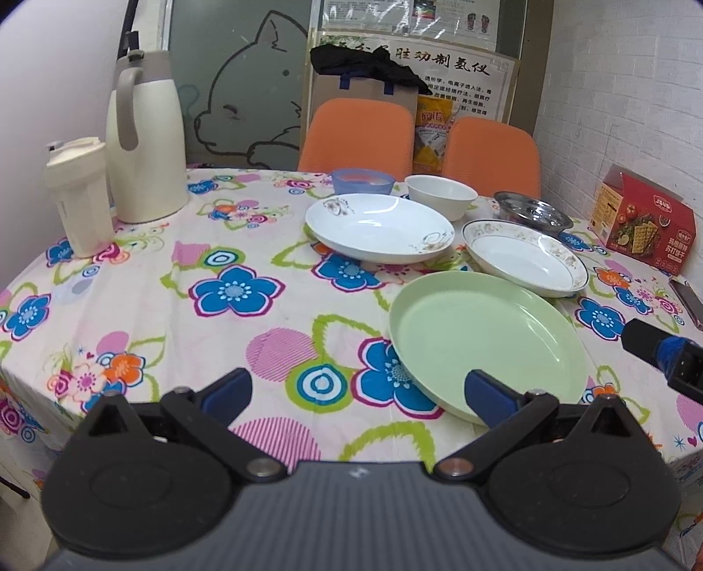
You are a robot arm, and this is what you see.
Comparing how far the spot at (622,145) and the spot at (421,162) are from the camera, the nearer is the spot at (622,145).
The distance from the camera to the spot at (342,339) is 10.2 inches.
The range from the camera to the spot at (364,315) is 11.3 inches.
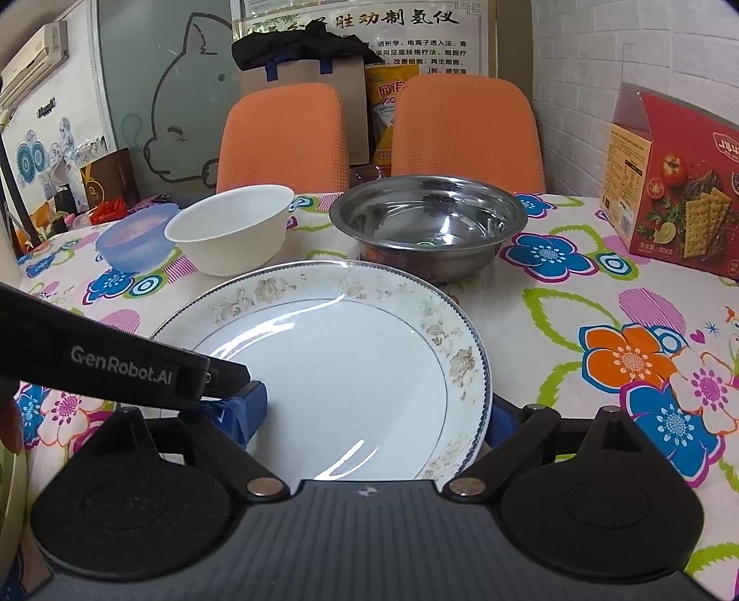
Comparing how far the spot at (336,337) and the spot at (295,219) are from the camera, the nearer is the spot at (336,337).
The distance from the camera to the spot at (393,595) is 1.3 inches.
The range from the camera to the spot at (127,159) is 50.4 inches.
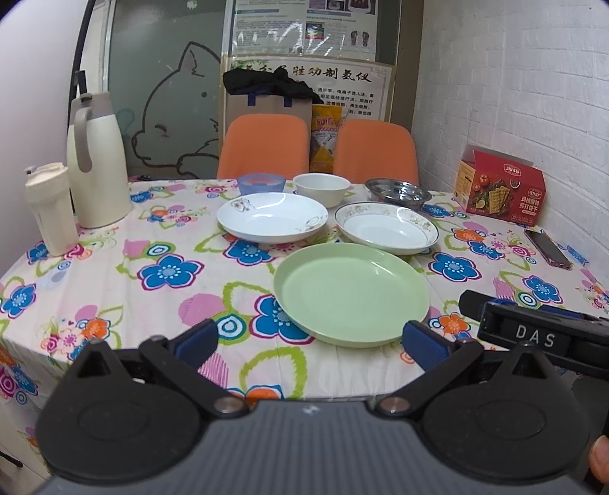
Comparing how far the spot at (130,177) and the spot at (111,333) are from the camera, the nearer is the spot at (111,333).
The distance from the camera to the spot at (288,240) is 15.4 inches.
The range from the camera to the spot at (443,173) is 45.0 inches.
